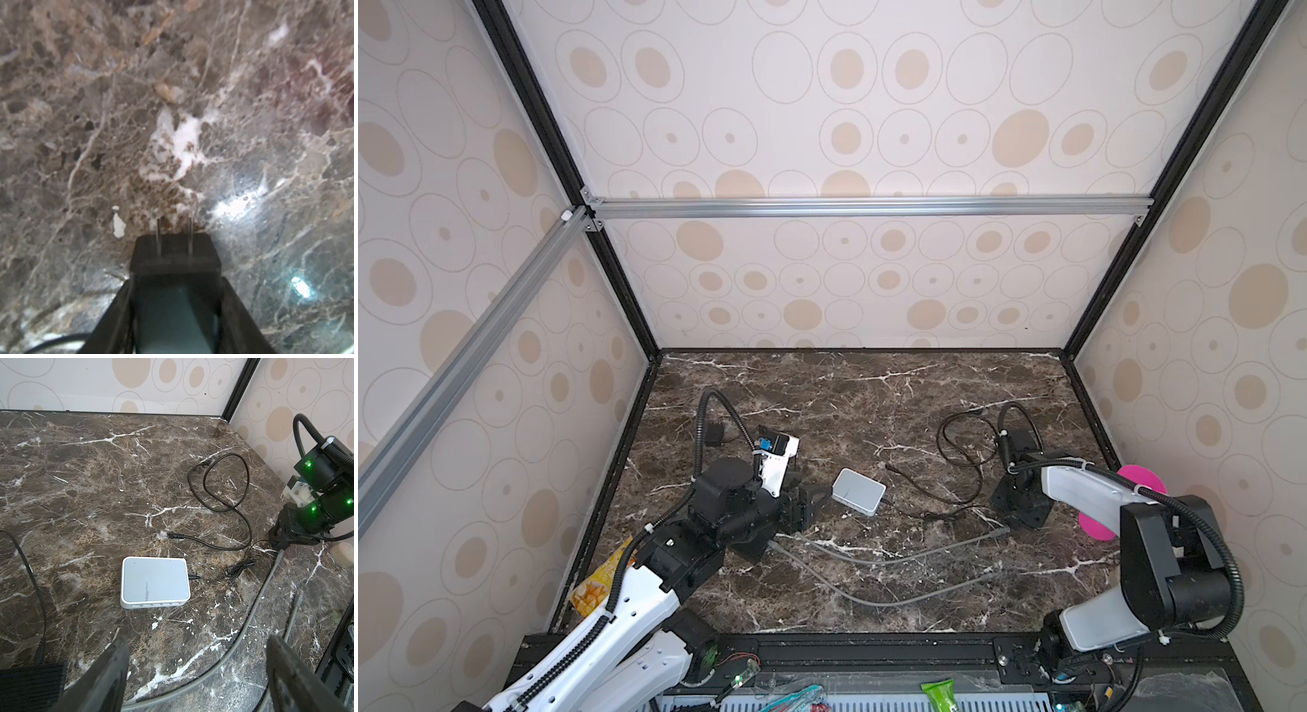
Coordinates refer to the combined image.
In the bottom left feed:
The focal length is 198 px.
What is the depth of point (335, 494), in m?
0.330
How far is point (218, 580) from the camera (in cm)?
37.4
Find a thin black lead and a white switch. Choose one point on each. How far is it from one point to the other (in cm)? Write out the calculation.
Thin black lead: pixel (235, 569), depth ~ 40.3 cm
White switch: pixel (154, 581), depth ~ 30.4 cm
Difference in the image plane ~ 14.4 cm
Depth difference = 40.3 - 30.4 = 9.9 cm
Straight-line distance = sqrt(difference in the image plane**2 + depth difference**2) = sqrt(14.4**2 + 9.9**2) = 17.5 cm
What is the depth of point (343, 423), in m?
0.584
